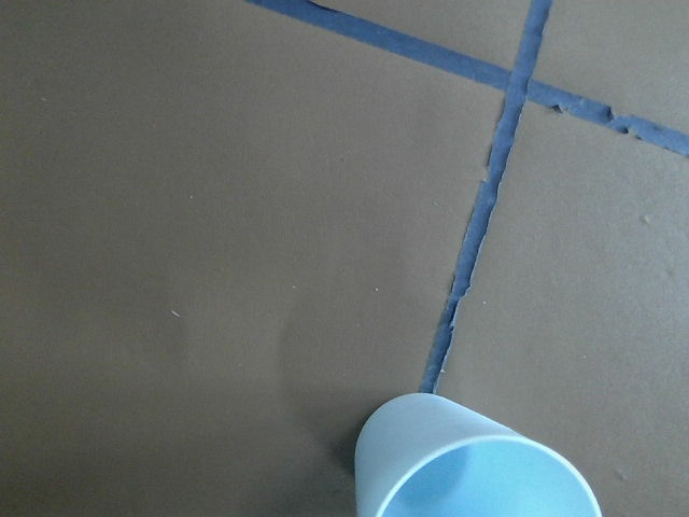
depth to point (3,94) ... 21 centimeters
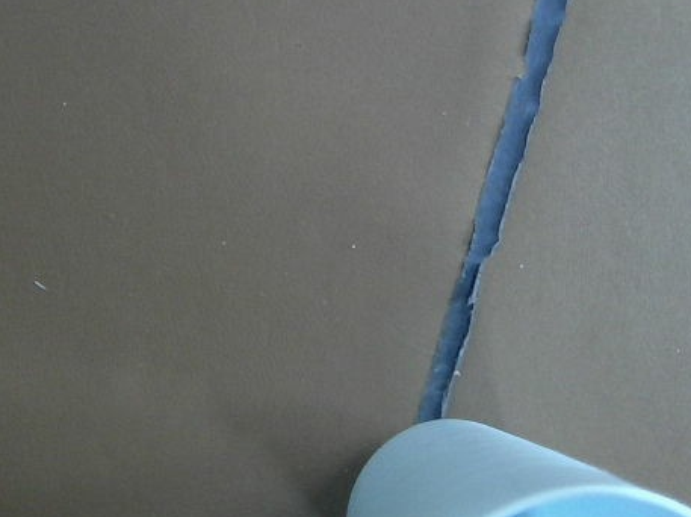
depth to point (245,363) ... 20 centimeters
